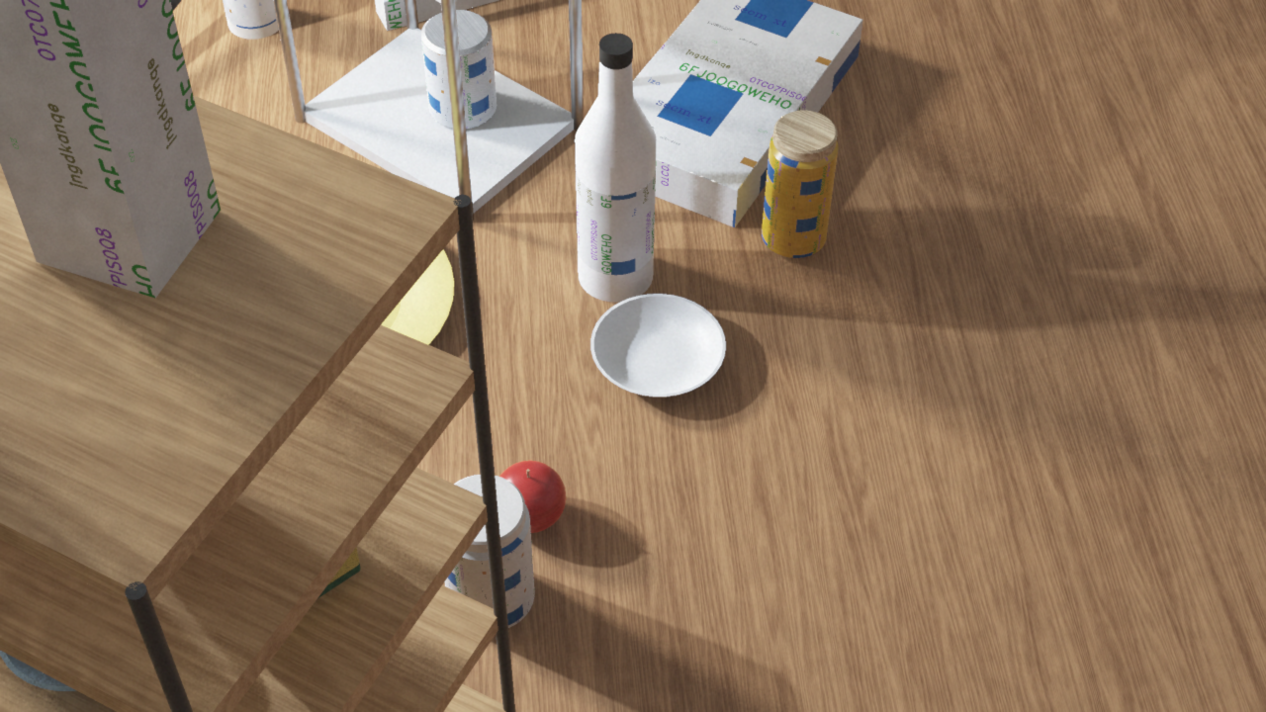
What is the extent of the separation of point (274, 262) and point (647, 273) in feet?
2.976

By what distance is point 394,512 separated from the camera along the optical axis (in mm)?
1097

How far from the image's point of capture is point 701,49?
1.932 metres

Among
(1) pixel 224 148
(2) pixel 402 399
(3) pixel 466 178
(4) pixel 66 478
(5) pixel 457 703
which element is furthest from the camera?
(3) pixel 466 178

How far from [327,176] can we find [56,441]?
202 mm

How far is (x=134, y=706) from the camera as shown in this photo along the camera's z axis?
861 mm

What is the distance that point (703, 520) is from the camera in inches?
62.83

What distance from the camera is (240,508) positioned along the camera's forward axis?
938 millimetres

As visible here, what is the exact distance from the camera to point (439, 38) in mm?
1834

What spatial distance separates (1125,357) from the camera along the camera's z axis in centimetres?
172.5

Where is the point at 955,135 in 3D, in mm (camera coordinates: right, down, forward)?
(354, -241, 1927)

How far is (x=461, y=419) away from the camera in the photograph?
166.8 centimetres

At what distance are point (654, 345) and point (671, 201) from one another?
0.202 meters

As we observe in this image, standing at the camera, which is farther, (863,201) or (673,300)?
(863,201)

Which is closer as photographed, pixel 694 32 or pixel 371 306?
pixel 371 306

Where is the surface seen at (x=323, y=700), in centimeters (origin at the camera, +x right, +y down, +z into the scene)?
(-17.8, 19.8, 101.2)

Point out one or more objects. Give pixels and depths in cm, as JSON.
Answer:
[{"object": "box", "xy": [737, 94], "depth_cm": 188.5}, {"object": "jar", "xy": [799, 184], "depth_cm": 171.9}]

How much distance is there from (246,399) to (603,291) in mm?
955
